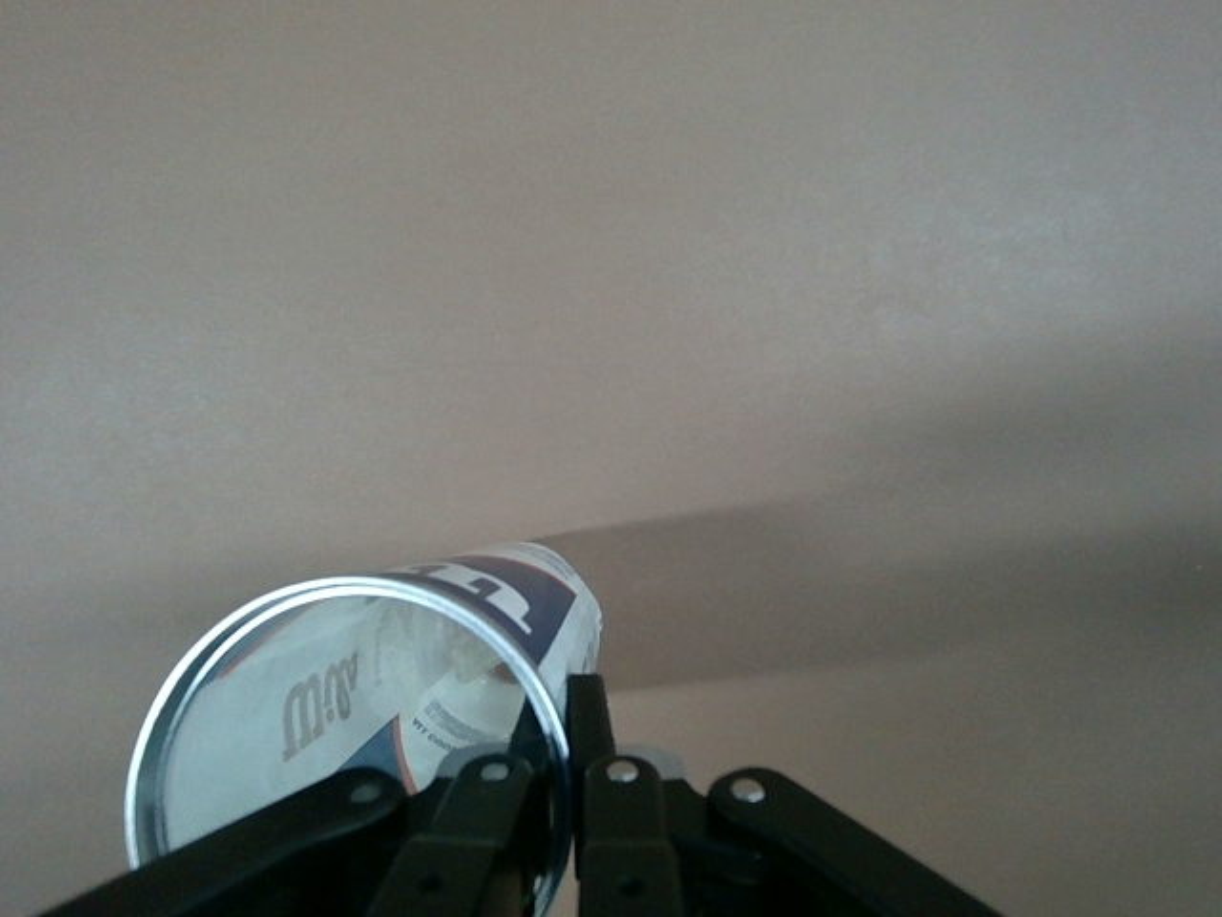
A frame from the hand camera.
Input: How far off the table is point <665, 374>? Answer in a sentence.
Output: It's 0.0 cm up.
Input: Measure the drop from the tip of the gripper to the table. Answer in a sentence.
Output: The tips are 16.8 cm up.
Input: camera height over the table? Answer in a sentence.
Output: The camera is at 32.8 cm.
